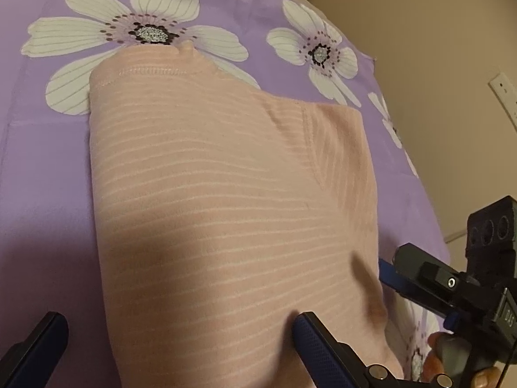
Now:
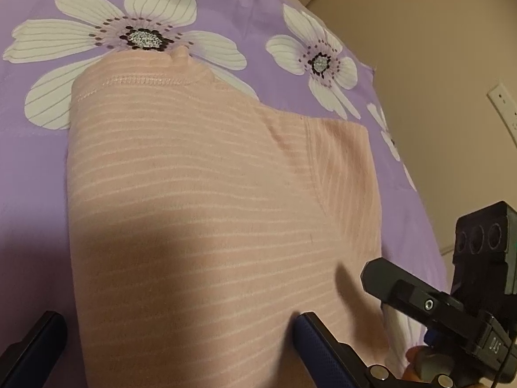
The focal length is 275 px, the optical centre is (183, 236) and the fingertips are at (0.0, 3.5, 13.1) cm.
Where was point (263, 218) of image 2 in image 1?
[263, 189]
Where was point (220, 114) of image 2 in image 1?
[222, 99]
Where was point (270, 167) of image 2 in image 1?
[269, 145]
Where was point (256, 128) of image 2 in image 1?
[255, 112]
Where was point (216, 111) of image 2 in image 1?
[220, 97]
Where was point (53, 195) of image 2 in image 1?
[76, 174]
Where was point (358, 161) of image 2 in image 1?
[352, 141]
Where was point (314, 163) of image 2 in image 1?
[311, 143]
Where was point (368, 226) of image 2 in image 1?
[364, 201]
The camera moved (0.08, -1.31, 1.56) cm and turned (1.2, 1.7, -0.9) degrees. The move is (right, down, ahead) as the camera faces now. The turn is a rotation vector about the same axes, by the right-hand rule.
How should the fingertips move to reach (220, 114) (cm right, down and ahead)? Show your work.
In image 1: (222, 99)
Lens distortion: too large to triangulate
Depth by eye ≈ 12.9 cm
Right of the camera ≈ 1.9 cm
Down from the camera ≈ -6.3 cm
From the fingertips = (right, down, depth) − fingertips = (1.9, -6.3, 12.9) − (0.0, 3.5, 13.1) = (1.9, -9.8, -0.2) cm
Between the fingers? no
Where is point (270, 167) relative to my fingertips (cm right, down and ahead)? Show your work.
In image 1: (269, 145)
Lens distortion: too large to triangulate
Depth by eye ≈ 13.8 cm
Right of the camera ≈ 4.6 cm
Down from the camera ≈ -3.7 cm
From the fingertips = (right, down, depth) − fingertips = (4.6, -3.7, 13.8) − (0.0, 3.5, 13.1) = (4.6, -7.2, 0.7) cm
Between the fingers? no
